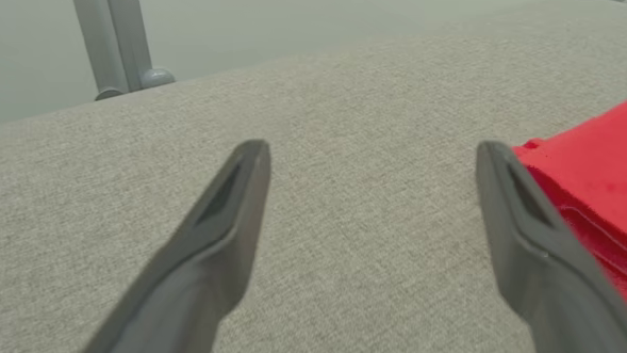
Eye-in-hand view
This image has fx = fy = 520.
What's the depth to the point at (167, 272)? Answer in inches. A rough figure will do.
roughly 3 inches
What's the depth to the point at (553, 291)? Answer in inches. A rough figure will do.
roughly 3 inches
What's the depth to the point at (9, 31)? Answer in inches. A rough figure will do.
roughly 22 inches
